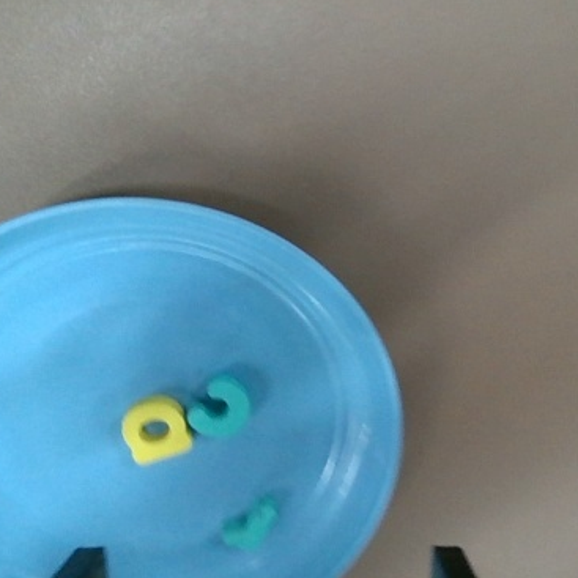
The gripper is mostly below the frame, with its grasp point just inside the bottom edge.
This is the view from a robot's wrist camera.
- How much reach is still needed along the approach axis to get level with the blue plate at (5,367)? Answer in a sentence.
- Counting only the direction the gripper points, the blue plate at (5,367) is ahead of the jaw tips by 6.4 centimeters.
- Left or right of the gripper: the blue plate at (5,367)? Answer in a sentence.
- The lateral correction needed for the blue plate at (5,367) is to the left.
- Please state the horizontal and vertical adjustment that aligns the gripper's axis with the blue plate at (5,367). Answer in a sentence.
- The in-plane displacement from the gripper axis to the blue plate at (5,367) amounts to 10.2 centimeters left and 4.5 centimeters up.
